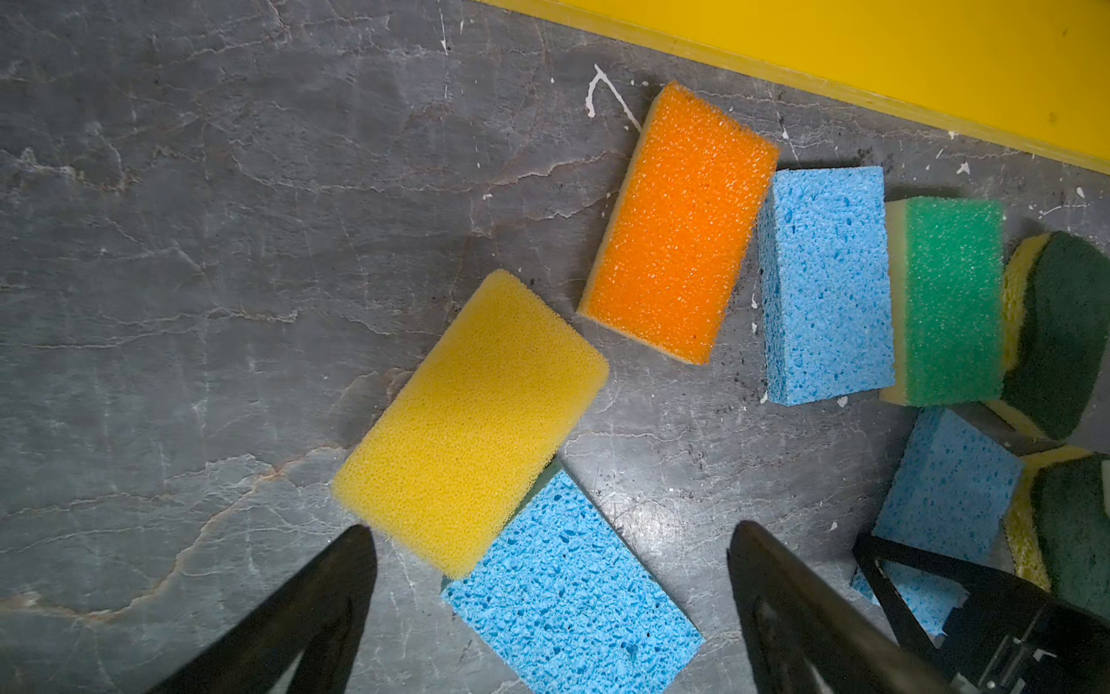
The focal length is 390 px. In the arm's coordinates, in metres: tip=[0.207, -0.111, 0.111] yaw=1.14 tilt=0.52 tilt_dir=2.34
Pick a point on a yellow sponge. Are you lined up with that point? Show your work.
Yellow sponge: pixel (472, 421)
Spot straight below the gripper: (513, 456)
Offset right in the picture: about -0.017 m
Offset up in the picture: about 0.015 m
Picture right, in the arm's axes = (cos(yaw), sin(yaw)) = (cos(1.14), sin(1.14)) = (0.418, 0.909)
Picture up, in the arm's axes = (-sin(yaw), cos(yaw)) = (-0.909, 0.418)
Move = offset right * picture right + offset up * picture up = -0.017 * (0.418, 0.909) + 0.015 * (-0.909, 0.418) = (-0.021, -0.009) m
New position = tip + move = (0.207, -0.111) + (-0.021, -0.009) = (0.186, -0.120) m
Distance to move = sqrt((-0.021)^2 + (-0.009)^2) = 0.023 m
Lined up (within 0.02 m)? 0.023 >= 0.02, so no
